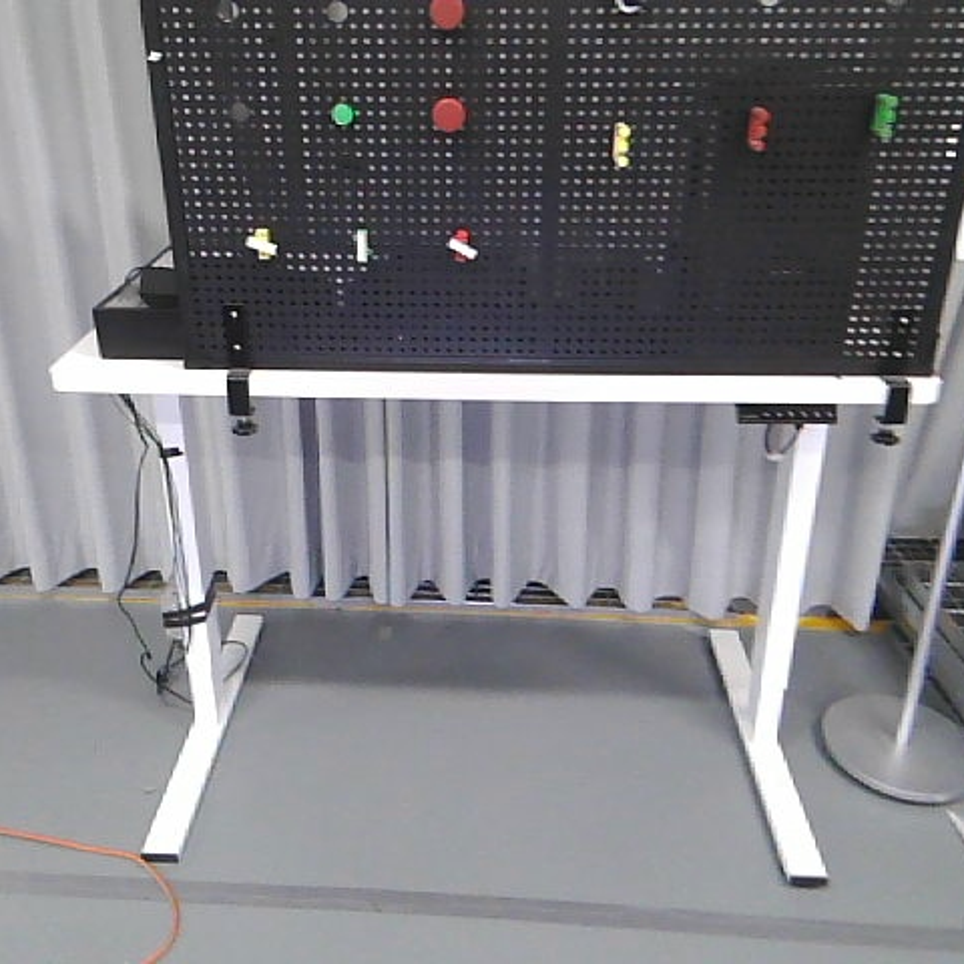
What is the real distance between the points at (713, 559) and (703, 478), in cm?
18.9
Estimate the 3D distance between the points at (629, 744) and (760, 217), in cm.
110.6
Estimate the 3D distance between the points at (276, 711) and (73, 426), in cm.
81.2
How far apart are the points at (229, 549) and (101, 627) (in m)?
0.352
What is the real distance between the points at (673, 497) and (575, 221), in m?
1.078
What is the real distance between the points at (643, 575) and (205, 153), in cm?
138.0
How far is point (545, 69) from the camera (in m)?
1.147
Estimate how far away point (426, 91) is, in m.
1.161
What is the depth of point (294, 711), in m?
1.998
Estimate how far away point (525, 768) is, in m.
1.840
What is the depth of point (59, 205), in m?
1.981
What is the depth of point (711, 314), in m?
1.273
